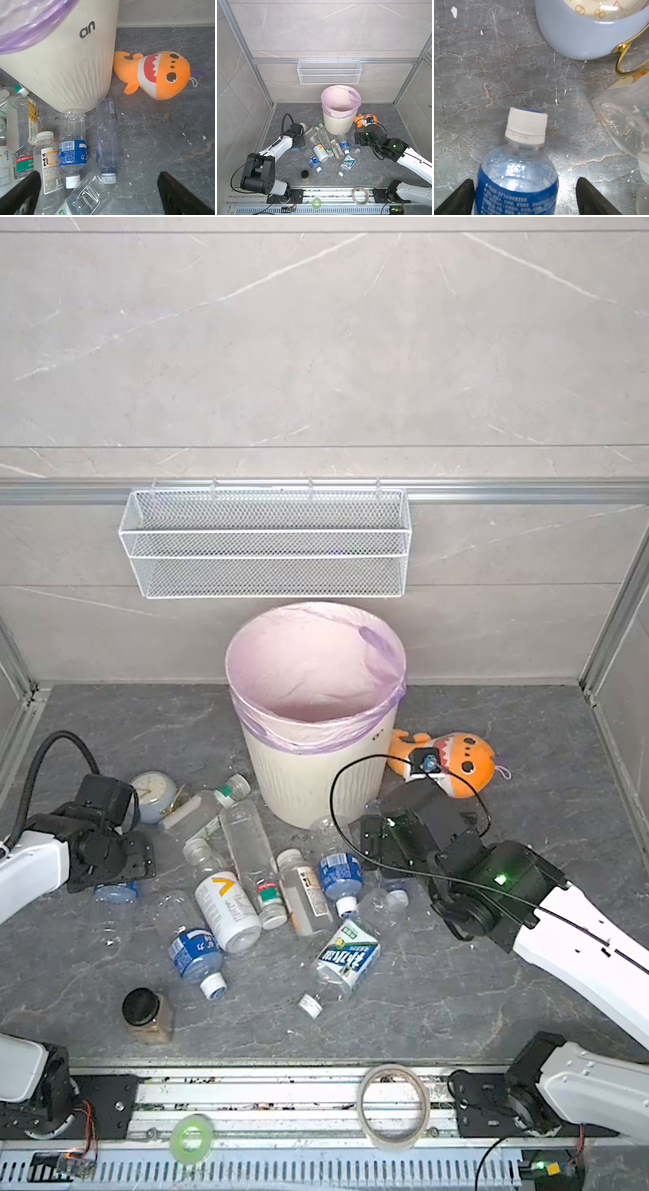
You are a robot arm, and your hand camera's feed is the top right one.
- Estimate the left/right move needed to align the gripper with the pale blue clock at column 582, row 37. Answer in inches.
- Should be 1.6 in to the right.
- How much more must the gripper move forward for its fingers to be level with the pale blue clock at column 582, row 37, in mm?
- 40 mm ahead.
